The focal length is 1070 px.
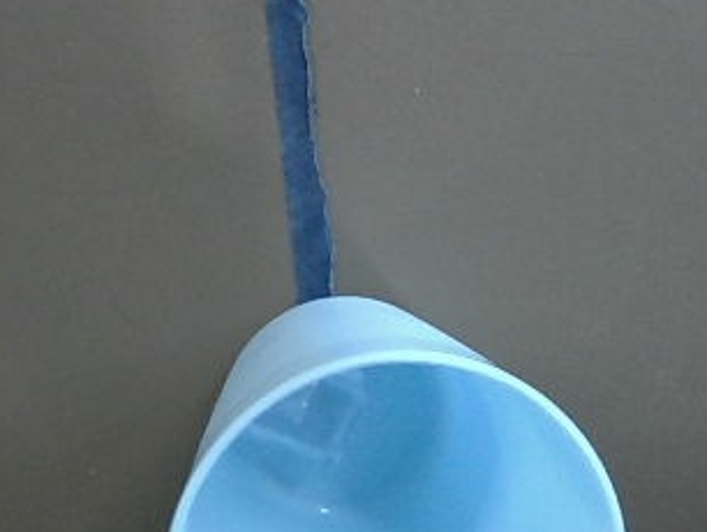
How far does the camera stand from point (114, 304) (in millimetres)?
251

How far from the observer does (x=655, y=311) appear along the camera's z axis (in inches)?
10.56

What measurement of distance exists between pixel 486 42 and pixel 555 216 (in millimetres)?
45

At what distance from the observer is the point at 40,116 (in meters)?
0.240

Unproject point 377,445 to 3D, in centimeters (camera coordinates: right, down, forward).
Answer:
(0.6, 4.2, 26.2)

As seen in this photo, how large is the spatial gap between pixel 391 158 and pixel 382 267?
26mm

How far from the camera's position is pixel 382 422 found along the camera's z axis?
26.1 centimetres

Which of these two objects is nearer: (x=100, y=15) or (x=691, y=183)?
(x=100, y=15)

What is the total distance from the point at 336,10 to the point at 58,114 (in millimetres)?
68

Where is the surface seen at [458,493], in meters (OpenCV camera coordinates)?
(0.024, 0.051, 0.251)

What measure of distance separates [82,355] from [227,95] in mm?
70

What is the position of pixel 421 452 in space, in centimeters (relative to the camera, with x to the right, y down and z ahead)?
(1.6, 4.4, 26.2)

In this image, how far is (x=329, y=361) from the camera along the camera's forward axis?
0.594 ft

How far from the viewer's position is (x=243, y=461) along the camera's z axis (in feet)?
0.845

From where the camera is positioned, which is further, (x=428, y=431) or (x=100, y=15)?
(x=428, y=431)

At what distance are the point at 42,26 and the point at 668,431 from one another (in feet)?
0.592

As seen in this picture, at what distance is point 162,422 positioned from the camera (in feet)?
0.848

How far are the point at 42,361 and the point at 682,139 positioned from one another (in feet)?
0.530

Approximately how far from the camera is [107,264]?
24.9cm

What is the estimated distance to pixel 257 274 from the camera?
0.254 metres
